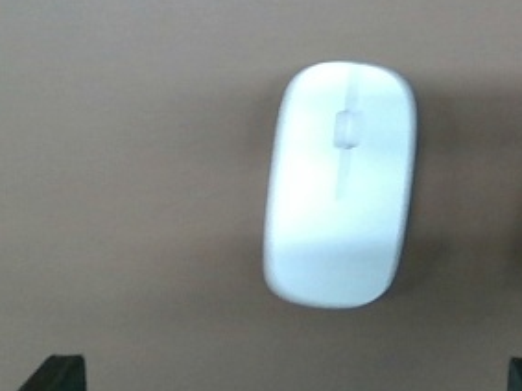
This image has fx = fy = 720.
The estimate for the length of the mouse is 115 millimetres.
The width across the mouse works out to 62 millimetres.
